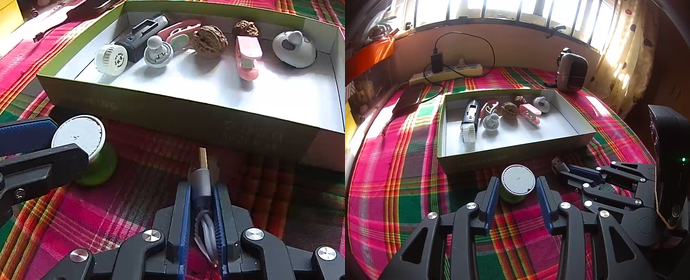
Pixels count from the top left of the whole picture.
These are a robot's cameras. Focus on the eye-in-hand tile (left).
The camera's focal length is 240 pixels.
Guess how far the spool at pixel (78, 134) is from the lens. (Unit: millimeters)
About 125 millimeters.
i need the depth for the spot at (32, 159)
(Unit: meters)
About 0.087 meters.
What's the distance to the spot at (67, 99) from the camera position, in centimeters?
About 17.3 centimeters.
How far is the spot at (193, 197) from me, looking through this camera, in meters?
About 0.112 meters.
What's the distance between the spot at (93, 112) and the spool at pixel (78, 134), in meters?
About 0.051 meters.
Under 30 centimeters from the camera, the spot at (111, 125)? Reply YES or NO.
YES.
